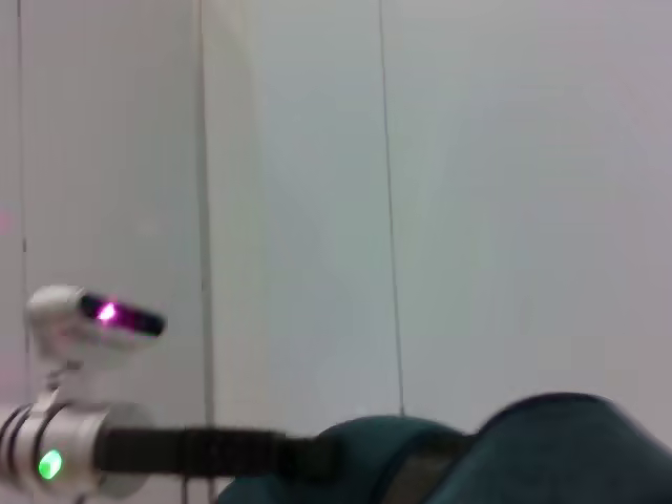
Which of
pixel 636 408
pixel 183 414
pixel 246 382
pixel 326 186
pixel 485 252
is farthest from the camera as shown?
pixel 183 414

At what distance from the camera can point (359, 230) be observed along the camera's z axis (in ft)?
2.544

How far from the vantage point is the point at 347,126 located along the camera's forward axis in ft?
2.581

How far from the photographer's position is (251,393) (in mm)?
1125

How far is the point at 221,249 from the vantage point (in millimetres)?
1226

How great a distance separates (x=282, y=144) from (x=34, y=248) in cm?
60.9

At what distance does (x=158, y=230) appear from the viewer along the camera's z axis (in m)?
1.332

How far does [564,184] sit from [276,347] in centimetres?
61.4

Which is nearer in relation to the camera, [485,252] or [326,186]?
[485,252]

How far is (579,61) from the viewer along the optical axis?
49.0 centimetres

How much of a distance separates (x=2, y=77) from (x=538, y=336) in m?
1.115

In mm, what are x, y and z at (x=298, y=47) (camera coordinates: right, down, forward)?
(-62, -288, 889)

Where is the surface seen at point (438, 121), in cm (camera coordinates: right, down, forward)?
(9.5, -13.3, 63.5)

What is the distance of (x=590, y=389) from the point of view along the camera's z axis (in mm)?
497

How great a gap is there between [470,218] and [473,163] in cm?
5.2

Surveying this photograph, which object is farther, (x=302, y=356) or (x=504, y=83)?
(x=302, y=356)

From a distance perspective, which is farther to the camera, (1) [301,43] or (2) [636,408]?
(1) [301,43]

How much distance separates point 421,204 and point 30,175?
2.926 feet

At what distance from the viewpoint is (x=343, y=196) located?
804mm

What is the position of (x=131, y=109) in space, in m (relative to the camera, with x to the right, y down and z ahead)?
(-0.427, -0.292, 1.292)

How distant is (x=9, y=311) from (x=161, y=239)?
31.2 cm

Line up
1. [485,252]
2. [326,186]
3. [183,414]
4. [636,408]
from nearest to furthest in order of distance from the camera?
[636,408] → [485,252] → [326,186] → [183,414]

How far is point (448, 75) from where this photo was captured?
61.9 cm
